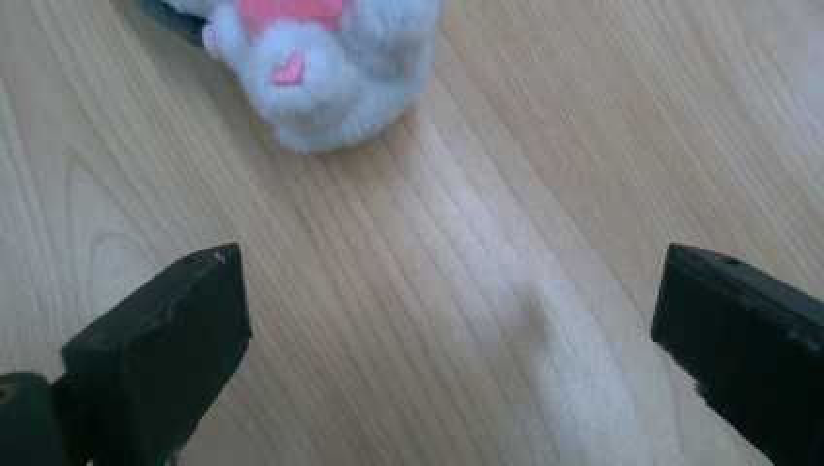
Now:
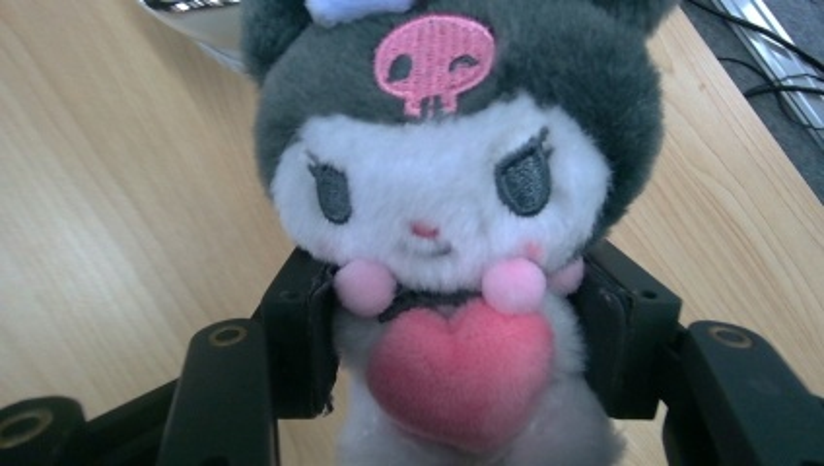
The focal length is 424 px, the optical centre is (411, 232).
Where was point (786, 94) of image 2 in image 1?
out of view
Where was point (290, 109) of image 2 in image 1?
moved
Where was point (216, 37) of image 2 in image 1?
out of view
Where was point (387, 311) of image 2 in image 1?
moved
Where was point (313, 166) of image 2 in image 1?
moved
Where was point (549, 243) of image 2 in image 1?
moved
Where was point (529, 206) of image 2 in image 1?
moved
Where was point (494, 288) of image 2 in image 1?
moved
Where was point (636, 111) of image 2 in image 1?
moved
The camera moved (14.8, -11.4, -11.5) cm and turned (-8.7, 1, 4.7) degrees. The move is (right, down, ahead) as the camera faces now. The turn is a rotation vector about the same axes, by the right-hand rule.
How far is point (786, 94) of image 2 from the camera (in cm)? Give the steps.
Same point in image 1: out of view, so can't triangulate
Depth by eye ≈ 90.7 cm
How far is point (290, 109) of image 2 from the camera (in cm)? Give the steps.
Same point in image 1: it moved, so can't triangulate
Depth by eye ≈ 7.1 cm
